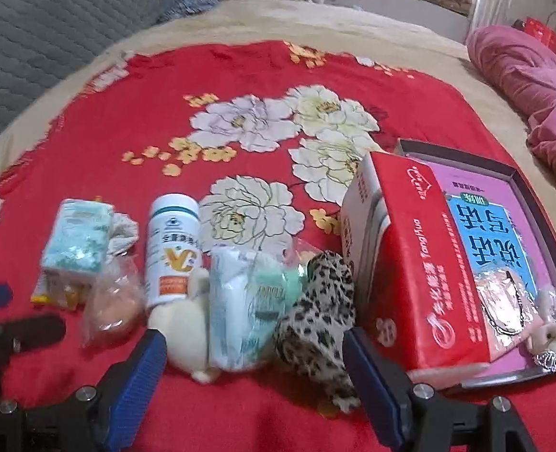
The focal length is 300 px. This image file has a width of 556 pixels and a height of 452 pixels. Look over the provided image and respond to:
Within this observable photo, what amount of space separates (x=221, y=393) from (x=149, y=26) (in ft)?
4.588

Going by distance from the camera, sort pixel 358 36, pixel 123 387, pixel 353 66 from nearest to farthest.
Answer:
pixel 123 387, pixel 353 66, pixel 358 36

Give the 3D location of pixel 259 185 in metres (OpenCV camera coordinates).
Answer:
(-0.020, -0.044, 0.316)

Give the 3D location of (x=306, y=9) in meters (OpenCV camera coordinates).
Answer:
(0.161, -1.073, 1.162)

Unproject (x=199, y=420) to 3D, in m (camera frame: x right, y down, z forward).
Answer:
(-0.048, 0.122, 0.152)

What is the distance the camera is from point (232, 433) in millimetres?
148

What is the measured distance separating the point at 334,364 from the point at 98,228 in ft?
0.678

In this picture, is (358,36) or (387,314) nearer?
(387,314)

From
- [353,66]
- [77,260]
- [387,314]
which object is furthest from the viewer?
[353,66]

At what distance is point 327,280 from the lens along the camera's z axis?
0.590ft

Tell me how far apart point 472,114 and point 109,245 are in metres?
0.683

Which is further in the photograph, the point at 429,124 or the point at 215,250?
the point at 429,124

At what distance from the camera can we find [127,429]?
6.3 centimetres

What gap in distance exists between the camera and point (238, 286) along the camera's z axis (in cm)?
16.6

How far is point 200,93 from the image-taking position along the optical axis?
470 millimetres

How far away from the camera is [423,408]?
0.064m

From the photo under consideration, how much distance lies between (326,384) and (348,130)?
35.1 cm

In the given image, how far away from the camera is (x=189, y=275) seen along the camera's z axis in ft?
0.660

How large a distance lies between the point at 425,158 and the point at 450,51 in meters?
1.106

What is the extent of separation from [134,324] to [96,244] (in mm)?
73

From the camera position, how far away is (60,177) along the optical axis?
323 mm

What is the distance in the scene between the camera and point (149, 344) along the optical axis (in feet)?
0.313
